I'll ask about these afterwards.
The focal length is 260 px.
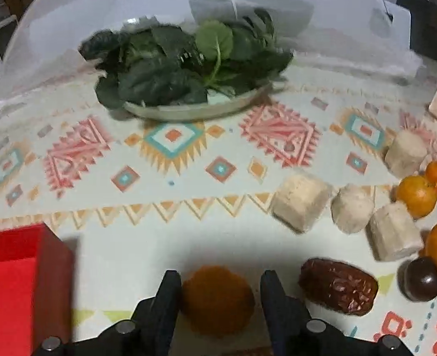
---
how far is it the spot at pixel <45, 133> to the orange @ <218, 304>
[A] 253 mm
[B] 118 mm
A
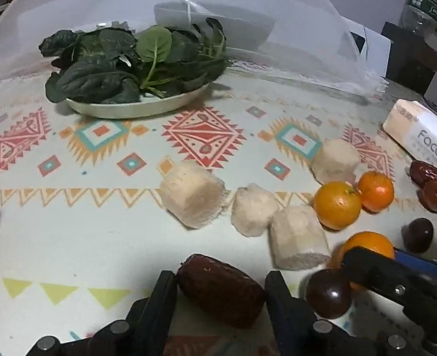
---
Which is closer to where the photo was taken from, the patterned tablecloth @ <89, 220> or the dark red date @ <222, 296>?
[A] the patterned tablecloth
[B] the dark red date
B
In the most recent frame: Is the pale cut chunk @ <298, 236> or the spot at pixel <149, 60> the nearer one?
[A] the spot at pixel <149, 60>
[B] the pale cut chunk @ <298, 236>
B
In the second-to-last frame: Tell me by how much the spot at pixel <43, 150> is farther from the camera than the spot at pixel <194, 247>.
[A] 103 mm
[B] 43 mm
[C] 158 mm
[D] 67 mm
D
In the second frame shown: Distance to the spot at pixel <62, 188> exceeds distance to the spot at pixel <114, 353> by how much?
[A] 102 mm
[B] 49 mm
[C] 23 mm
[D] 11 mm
A
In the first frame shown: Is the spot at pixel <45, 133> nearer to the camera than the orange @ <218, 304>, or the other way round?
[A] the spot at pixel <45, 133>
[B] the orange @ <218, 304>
B
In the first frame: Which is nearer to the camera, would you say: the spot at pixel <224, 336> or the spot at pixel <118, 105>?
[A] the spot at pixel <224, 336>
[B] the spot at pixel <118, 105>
A
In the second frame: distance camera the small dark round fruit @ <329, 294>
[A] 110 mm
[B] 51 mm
A
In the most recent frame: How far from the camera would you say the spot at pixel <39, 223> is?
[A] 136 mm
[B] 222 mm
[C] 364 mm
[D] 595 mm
A
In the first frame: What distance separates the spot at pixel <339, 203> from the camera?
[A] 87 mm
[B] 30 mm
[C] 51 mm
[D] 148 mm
D
